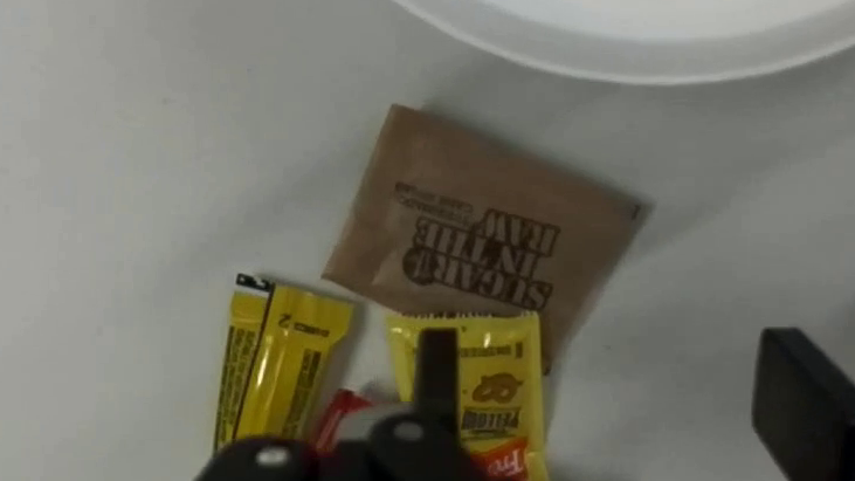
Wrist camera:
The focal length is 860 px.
**A tight bounding box around the brown sugar packet at pixel [484, 233] must grow to also include the yellow sauce package at pixel [303, 329]. Which side edge has to be pushed outward, the left or right one?**
Left.

**If this photo were flipped horizontally, which side of the brown sugar packet at pixel [484, 233] would the yellow sauce package at pixel [303, 329] appear on, left or right?**
Right.

